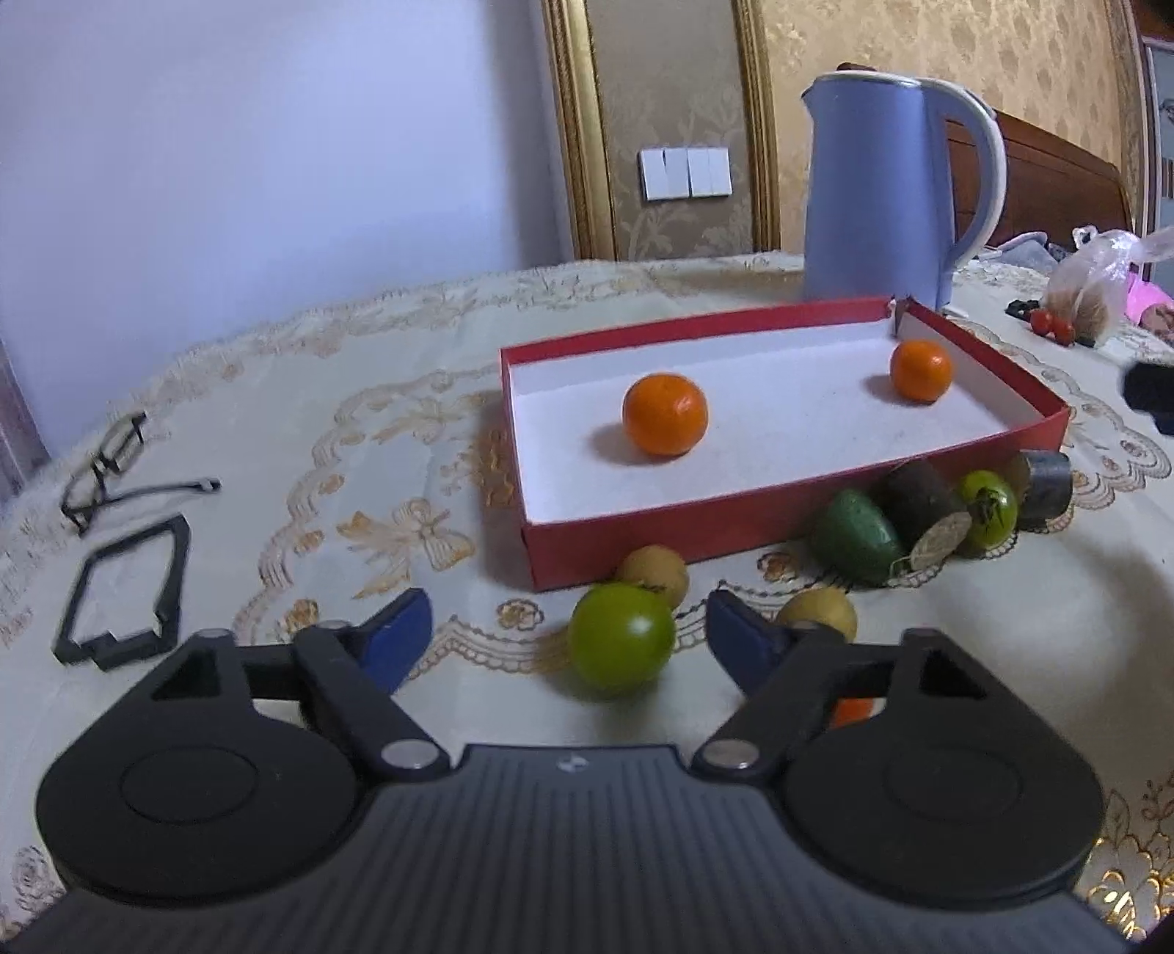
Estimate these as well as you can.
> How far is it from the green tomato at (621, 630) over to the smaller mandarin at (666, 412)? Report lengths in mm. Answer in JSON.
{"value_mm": 132}
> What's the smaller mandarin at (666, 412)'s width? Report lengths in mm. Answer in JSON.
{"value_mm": 43}
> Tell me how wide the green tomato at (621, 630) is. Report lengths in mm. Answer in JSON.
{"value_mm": 33}
